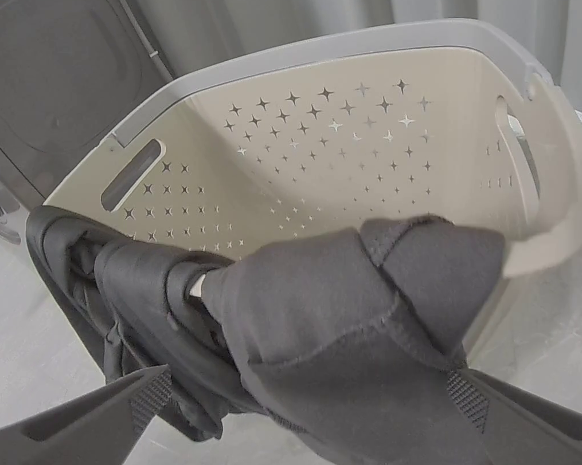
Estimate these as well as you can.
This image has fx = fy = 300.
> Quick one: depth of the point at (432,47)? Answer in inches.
I'd say 8.8 in.
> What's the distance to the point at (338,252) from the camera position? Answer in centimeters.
9.1 cm, roughly.
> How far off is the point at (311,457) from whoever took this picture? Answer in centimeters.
Maybe 33.1 cm.
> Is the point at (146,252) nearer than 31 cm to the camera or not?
yep
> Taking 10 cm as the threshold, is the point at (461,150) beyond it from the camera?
yep
